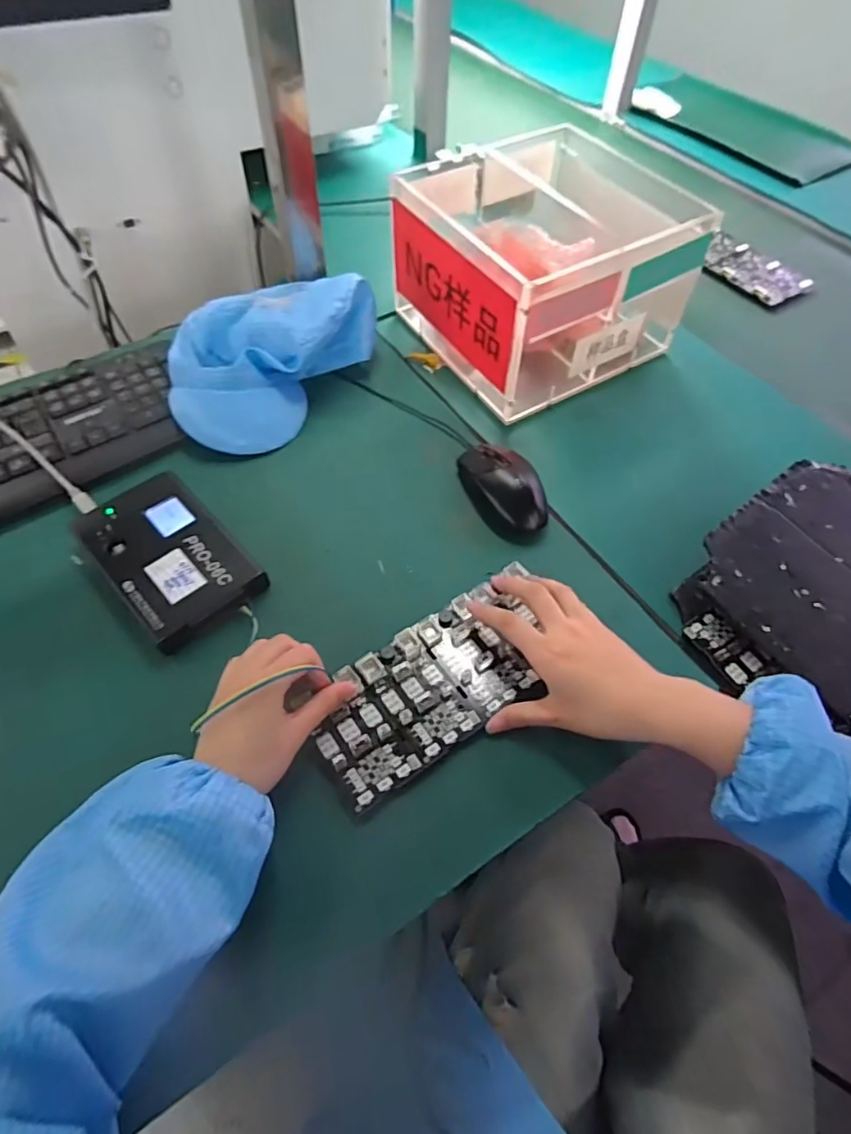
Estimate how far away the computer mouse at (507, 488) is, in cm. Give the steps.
Opposite edges: (477, 445), (536, 541)
Real size ~ 10.9 cm
Size in pixels = sqrt((536 - 477)**2 + (541 - 445)**2) = 113 px
Focal length ~ 570 px
Distance = focal length * real size / size in pixels = 570 * 10.9 / 113 = 55.0 cm
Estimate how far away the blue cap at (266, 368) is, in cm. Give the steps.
Opposite edges: (167, 353), (373, 353)
Real size ~ 21.9 cm
Size in pixels = 373 - 167 = 206 px
Distance = focal length * real size / size in pixels = 570 * 21.9 / 206 = 60.6 cm
